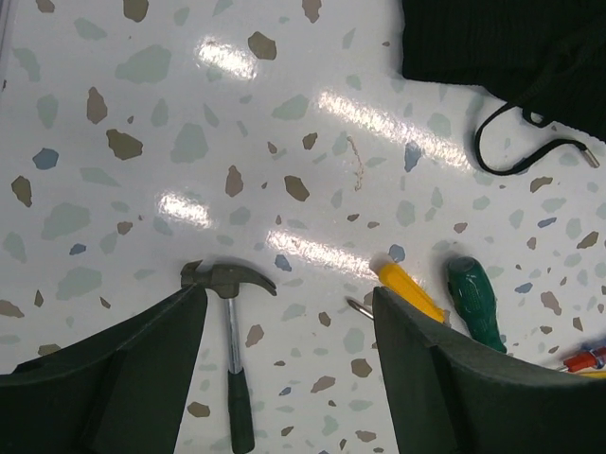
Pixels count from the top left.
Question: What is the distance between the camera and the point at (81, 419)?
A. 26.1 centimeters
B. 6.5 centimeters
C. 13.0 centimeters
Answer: B

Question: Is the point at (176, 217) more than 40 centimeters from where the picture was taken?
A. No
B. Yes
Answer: A

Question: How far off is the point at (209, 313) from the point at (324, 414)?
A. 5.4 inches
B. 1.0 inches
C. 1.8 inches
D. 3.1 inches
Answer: A

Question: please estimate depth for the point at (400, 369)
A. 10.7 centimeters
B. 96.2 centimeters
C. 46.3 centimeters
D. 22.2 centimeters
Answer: A

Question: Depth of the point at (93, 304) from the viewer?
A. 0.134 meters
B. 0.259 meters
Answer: B

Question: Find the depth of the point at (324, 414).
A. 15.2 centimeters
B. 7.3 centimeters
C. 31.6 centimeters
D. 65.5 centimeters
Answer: C

